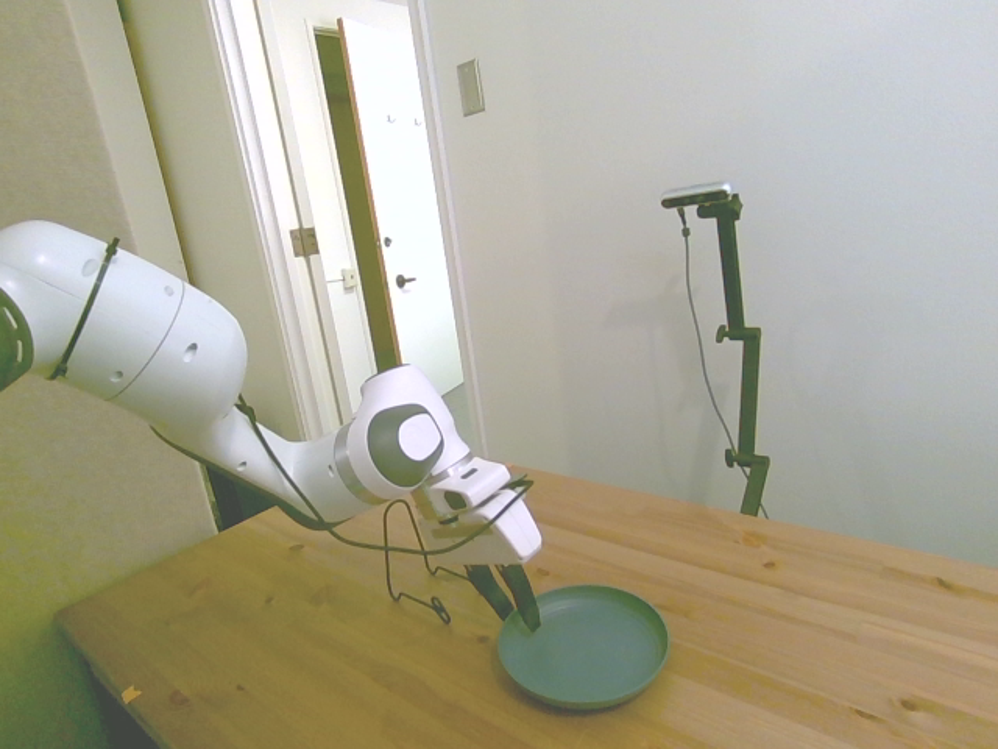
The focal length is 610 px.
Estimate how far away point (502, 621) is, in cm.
76.1
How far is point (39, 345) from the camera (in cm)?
40.4
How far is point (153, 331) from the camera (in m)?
0.442
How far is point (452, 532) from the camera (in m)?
0.747
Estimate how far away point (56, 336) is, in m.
0.409
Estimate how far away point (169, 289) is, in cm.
46.0
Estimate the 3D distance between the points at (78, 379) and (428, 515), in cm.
38.4
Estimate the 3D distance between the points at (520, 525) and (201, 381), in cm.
35.2
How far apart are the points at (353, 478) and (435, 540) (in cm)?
21.2
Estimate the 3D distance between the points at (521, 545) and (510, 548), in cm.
1.4
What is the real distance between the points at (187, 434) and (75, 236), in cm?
17.7
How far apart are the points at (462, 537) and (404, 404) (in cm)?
18.6
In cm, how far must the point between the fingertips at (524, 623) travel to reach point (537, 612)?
3.8
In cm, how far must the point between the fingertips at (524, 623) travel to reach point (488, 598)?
5.3
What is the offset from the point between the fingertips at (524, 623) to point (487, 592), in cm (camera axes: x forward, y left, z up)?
1.0, 4.6, 3.4
